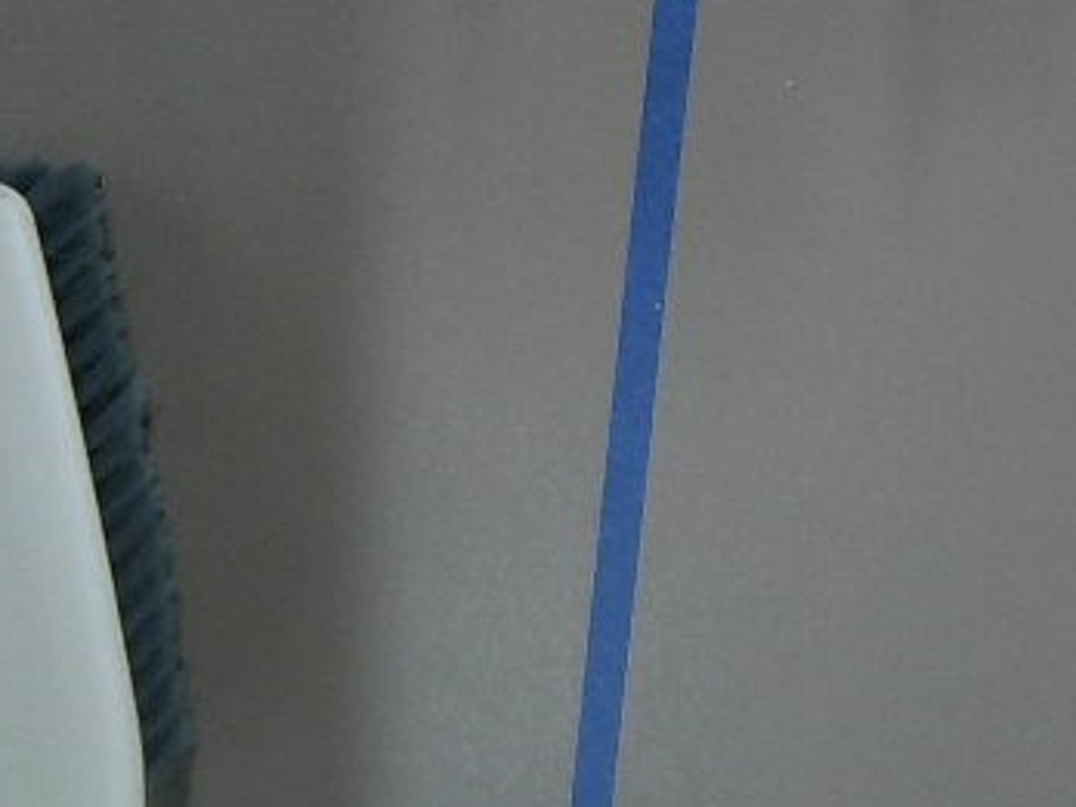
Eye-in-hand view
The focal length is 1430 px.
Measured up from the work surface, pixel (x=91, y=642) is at 4.5 centimeters.
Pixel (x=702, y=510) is 0.0 centimeters above the work surface.
